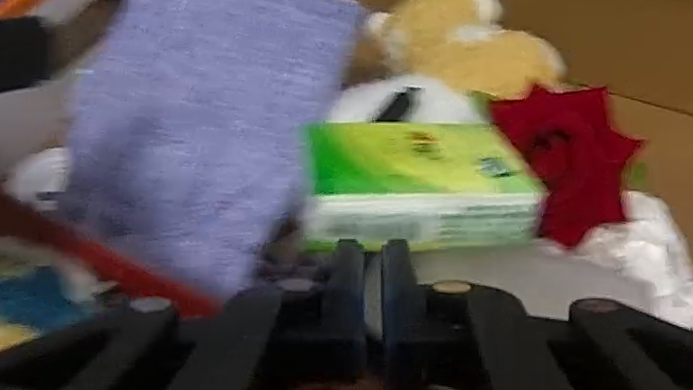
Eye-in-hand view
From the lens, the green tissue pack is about one hundred eighty-five millimetres away.
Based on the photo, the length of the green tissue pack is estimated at sixty-six millimetres.
